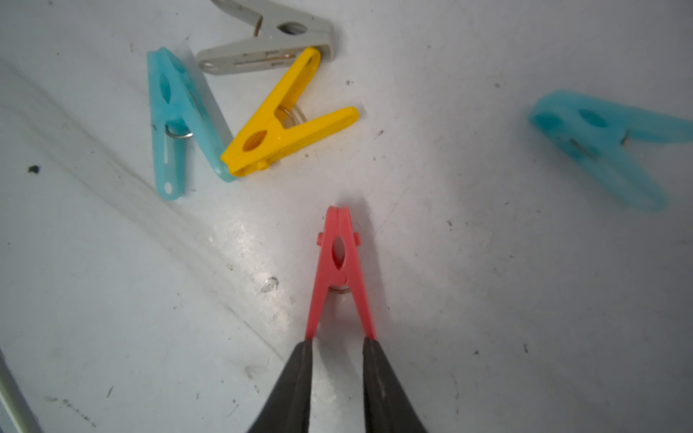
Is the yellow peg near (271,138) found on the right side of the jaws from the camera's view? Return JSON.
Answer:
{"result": false}
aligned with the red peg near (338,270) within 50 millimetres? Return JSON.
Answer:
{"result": true}
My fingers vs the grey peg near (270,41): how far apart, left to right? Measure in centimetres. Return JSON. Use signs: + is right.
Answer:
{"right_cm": -2.9}
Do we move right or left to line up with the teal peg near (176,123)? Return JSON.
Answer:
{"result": "left"}
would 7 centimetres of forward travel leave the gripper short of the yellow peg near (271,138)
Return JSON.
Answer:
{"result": false}
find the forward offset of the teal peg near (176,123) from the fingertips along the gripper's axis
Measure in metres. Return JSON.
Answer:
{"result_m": 0.047}
